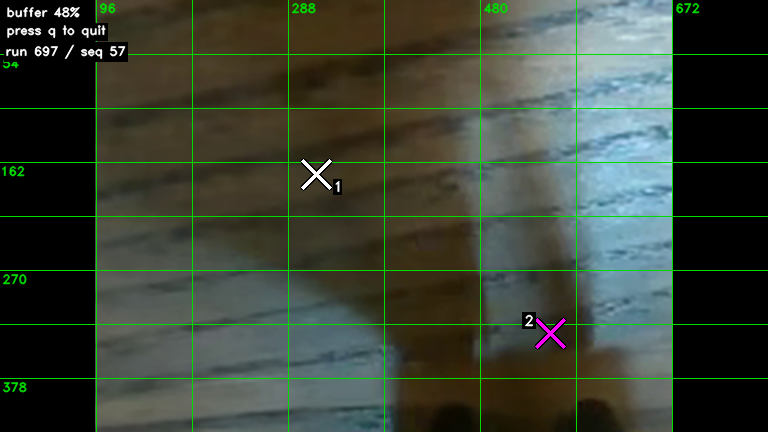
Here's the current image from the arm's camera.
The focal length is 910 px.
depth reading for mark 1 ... 8.4 cm
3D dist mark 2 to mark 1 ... 3.1 cm
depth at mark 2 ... 9.6 cm
